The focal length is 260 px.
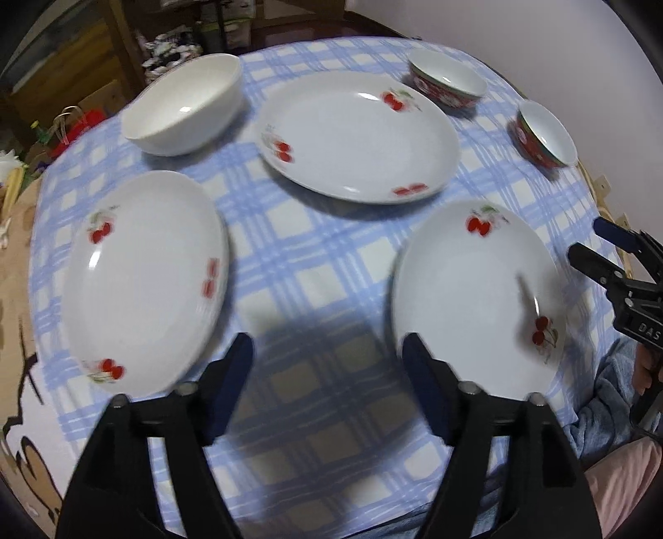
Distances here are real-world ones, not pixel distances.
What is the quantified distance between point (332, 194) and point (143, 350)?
0.19 metres

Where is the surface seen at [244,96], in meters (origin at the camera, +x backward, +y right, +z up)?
(-0.237, -0.098, 0.203)

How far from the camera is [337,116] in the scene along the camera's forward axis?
23.3 cm

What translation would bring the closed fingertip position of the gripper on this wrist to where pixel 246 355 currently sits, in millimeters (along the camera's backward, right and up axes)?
(31, -34, -1)

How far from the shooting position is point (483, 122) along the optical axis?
0.26 meters

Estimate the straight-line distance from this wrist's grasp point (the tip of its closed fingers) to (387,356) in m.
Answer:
0.06

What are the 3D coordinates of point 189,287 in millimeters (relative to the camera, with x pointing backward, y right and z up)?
(-175, -107, -13)

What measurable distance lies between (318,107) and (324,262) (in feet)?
0.58

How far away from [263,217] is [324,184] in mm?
57

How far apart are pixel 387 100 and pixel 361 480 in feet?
1.19

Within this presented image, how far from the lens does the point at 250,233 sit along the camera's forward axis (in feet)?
0.62

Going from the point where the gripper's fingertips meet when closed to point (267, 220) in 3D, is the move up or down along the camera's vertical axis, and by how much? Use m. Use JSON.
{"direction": "up", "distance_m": 0.073}

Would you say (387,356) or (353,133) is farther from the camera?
(353,133)

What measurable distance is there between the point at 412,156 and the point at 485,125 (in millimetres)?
160

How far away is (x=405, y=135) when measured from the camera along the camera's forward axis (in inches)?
9.13

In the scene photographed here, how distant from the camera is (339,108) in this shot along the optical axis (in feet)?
0.78

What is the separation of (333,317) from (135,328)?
16.3 centimetres

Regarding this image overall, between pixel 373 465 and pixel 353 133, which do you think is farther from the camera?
pixel 353 133

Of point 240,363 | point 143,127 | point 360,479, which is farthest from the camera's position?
point 143,127

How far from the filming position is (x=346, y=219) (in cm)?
19.8

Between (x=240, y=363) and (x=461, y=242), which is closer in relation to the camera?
(x=240, y=363)

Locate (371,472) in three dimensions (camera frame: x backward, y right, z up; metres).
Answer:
(-0.145, 0.032, -0.150)

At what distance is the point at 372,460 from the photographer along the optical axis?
0.15 meters

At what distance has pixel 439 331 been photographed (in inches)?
6.97

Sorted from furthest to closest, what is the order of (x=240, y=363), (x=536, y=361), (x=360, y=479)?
1. (x=536, y=361)
2. (x=360, y=479)
3. (x=240, y=363)

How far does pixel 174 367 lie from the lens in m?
0.14

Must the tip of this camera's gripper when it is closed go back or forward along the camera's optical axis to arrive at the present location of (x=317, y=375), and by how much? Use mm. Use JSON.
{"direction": "forward", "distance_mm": 33}
